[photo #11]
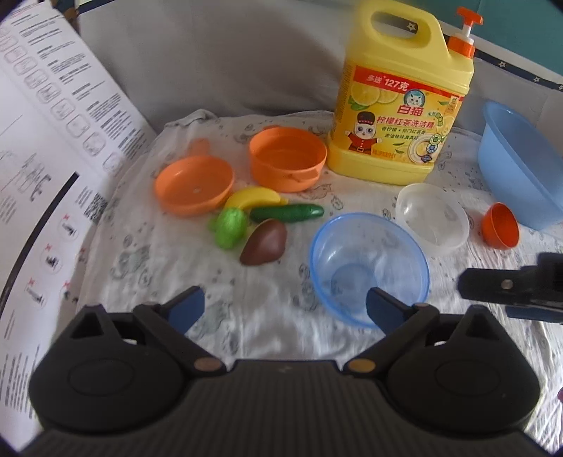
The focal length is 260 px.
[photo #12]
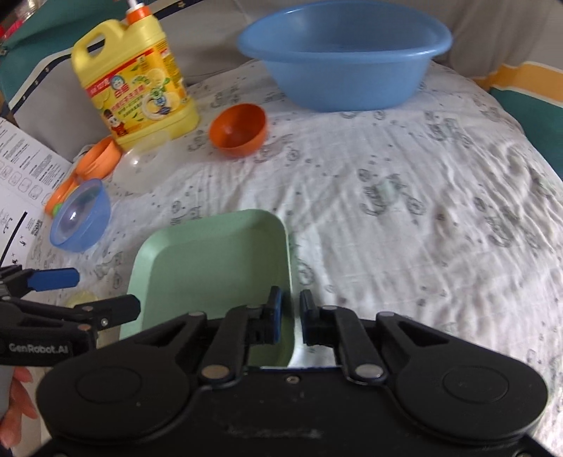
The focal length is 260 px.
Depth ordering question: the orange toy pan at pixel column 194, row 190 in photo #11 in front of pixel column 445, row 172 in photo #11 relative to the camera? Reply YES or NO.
YES.

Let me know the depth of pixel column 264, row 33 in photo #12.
Pixel column 264, row 33 in photo #12 has a depth from the camera of 30.1cm.

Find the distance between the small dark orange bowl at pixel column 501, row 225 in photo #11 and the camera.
The estimated depth of the small dark orange bowl at pixel column 501, row 225 in photo #11 from the camera is 27.2cm.

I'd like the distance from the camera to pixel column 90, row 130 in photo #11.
Pixel column 90, row 130 in photo #11 has a depth from the camera of 30.4cm.

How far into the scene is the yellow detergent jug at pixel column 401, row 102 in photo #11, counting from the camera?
The yellow detergent jug at pixel column 401, row 102 in photo #11 is at a depth of 23.7cm.

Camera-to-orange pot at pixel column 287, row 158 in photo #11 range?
The camera's distance to the orange pot at pixel column 287, row 158 in photo #11 comes out to 32.4cm.

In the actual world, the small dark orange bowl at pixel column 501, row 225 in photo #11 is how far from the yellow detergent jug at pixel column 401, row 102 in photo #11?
The distance of the small dark orange bowl at pixel column 501, row 225 in photo #11 from the yellow detergent jug at pixel column 401, row 102 in photo #11 is about 22.4cm.

